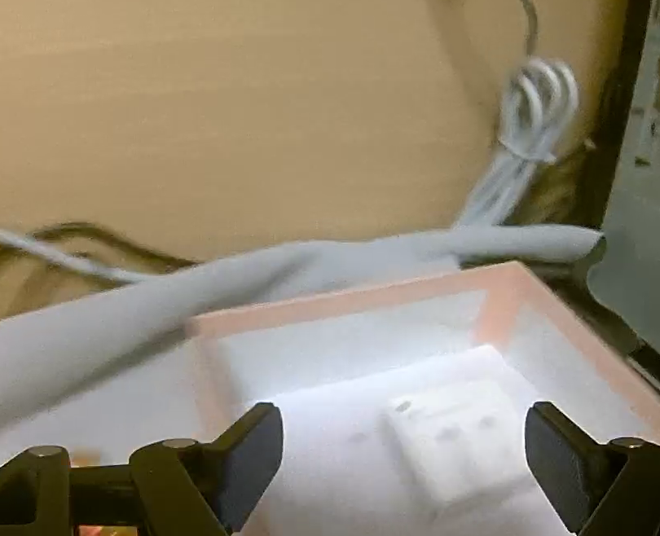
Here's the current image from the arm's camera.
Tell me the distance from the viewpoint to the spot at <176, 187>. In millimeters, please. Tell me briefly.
The spot at <176, 187> sits 379 mm from the camera.
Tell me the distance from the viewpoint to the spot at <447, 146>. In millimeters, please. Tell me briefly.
The spot at <447, 146> sits 433 mm from the camera.
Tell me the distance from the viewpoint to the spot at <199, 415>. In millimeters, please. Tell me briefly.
The spot at <199, 415> sits 324 mm from the camera.
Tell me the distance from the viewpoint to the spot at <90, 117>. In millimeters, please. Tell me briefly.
The spot at <90, 117> sits 336 mm from the camera.
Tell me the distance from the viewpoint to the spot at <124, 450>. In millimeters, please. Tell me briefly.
The spot at <124, 450> sits 303 mm from the camera.
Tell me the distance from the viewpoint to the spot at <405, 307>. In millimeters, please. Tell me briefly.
The spot at <405, 307> sits 344 mm from the camera.
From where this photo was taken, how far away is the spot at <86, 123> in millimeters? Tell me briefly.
The spot at <86, 123> has a depth from the camera of 338 mm.
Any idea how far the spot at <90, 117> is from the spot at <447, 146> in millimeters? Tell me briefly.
distance from the spot at <90, 117> to the spot at <447, 146> is roughly 247 mm
